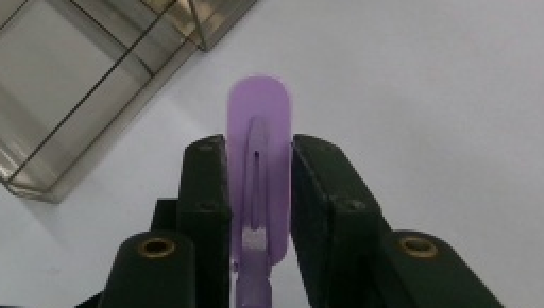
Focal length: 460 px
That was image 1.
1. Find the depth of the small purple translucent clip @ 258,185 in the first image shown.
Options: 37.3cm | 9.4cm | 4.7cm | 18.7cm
9.4cm
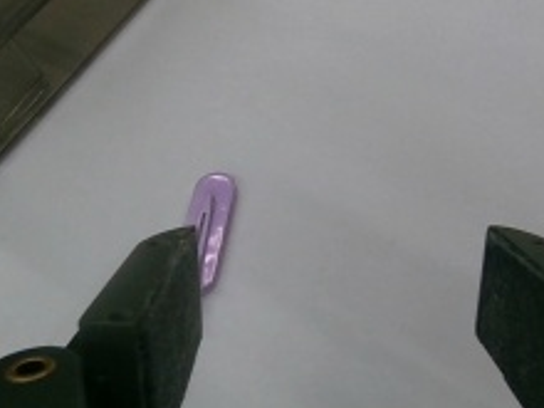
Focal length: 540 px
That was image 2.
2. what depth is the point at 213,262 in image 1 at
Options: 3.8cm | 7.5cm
7.5cm
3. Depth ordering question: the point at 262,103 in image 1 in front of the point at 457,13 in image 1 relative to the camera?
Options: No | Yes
Yes
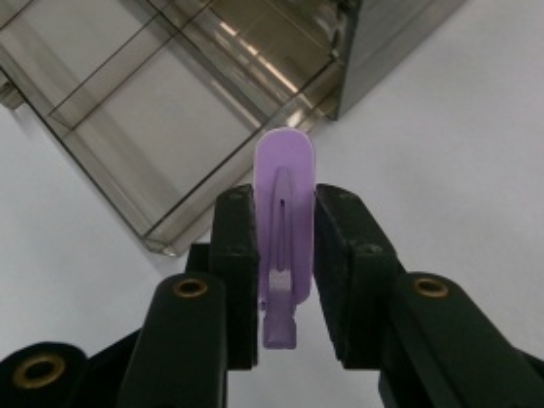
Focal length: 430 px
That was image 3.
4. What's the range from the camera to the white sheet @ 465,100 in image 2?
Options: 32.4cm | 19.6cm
19.6cm
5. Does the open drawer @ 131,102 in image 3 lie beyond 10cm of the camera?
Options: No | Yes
Yes
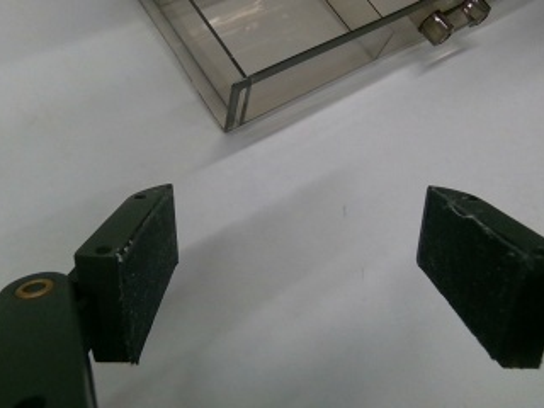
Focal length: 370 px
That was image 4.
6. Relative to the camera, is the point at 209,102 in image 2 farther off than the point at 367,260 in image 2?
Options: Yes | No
Yes
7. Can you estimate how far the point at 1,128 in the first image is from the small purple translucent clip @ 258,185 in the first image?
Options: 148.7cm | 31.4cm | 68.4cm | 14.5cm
14.5cm
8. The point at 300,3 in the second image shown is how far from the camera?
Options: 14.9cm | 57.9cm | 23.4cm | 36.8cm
23.4cm
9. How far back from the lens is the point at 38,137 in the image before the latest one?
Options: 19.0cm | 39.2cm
19.0cm
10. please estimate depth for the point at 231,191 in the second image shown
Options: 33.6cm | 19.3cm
19.3cm
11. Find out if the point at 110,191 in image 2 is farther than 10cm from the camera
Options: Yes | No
Yes
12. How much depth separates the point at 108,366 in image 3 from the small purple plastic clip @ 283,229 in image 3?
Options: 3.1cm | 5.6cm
3.1cm
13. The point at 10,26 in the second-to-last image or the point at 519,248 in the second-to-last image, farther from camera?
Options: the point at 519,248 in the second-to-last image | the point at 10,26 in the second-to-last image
the point at 10,26 in the second-to-last image
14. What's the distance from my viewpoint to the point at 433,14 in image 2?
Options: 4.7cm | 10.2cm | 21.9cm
21.9cm
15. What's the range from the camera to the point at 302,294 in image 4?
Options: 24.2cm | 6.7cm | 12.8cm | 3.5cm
12.8cm
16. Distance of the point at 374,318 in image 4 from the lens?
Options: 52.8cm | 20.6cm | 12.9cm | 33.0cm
12.9cm
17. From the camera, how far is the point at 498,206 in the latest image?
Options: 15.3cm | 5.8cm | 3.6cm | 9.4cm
15.3cm
